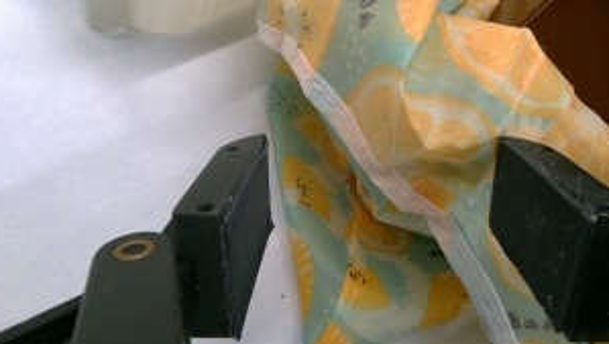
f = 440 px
Depth to point x=51, y=300, please.
Approx. 14.0 centimeters.
Depth estimate for point x=280, y=192, please.
Approx. 17.7 centimeters.
Give me the depth of point x=540, y=178.
Approx. 7.6 centimeters.
From this vantage point, how far off is point x=294, y=224?
Approx. 16.7 centimeters.
In terms of distance from the camera, by what margin does point x=355, y=251 exceed point x=607, y=139?
Approx. 7.3 centimeters.
Based on this photo, what's the distance between point x=540, y=178 and point x=607, y=139?
Approx. 2.8 centimeters.
